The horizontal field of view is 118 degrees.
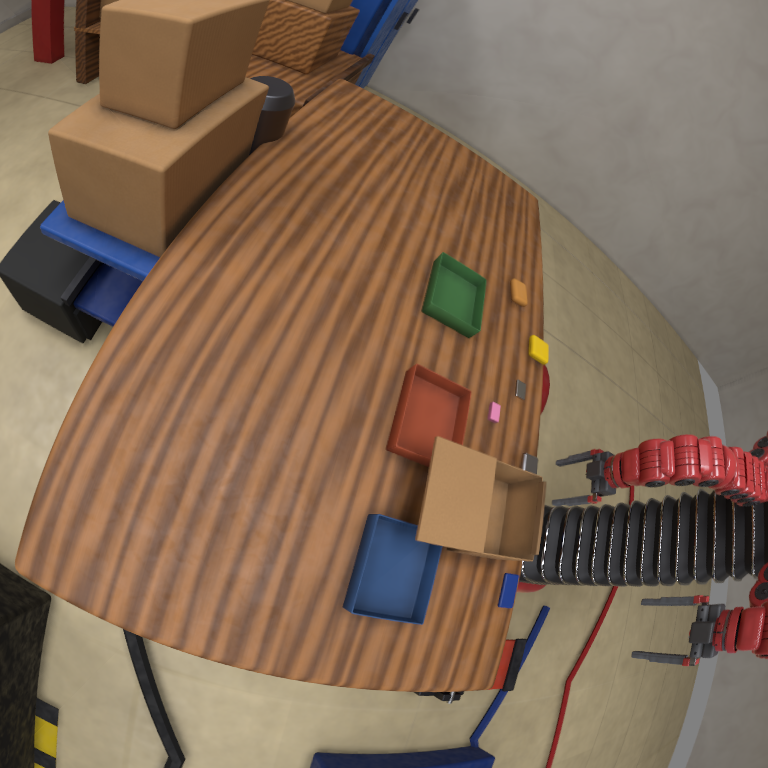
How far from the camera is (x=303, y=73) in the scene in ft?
4.579

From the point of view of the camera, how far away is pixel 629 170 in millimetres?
2630

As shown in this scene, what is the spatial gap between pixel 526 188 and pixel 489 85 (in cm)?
112.4

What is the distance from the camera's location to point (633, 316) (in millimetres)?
3420

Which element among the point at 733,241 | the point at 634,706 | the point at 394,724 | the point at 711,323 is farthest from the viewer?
the point at 711,323

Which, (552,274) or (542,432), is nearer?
(542,432)

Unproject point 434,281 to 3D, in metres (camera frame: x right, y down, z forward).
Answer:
(0.133, -0.271, 0.957)

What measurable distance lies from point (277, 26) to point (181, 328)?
1673 mm

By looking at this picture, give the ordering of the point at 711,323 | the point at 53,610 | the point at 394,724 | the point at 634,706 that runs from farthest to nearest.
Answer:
1. the point at 711,323
2. the point at 634,706
3. the point at 394,724
4. the point at 53,610

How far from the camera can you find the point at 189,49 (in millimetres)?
412

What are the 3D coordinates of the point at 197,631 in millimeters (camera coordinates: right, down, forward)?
(-330, 437, 503)

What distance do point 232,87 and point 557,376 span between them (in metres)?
2.404

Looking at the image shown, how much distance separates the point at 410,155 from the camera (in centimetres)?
120.1

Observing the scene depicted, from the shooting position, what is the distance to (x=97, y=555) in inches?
18.42

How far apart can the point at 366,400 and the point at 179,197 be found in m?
0.626

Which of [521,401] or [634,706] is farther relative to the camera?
[634,706]

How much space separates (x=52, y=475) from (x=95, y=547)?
0.496ft

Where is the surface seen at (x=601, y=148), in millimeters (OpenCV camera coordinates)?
(2008, -2174, 2566)

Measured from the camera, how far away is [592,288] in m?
3.096

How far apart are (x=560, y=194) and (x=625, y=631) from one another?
13.061 feet

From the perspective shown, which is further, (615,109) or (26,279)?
(615,109)

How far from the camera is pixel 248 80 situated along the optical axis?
0.714 m

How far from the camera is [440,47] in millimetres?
2201
